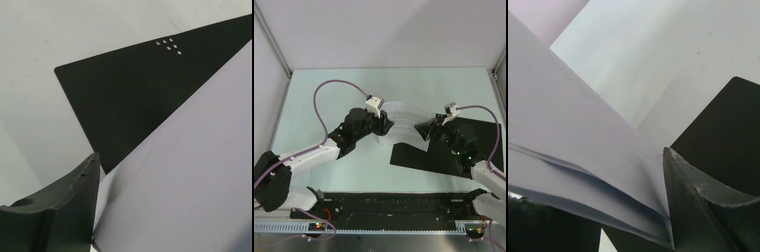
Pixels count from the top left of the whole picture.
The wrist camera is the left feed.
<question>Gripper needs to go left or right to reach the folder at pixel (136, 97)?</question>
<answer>right</answer>
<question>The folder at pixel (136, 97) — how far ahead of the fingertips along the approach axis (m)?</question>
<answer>0.190 meters</answer>
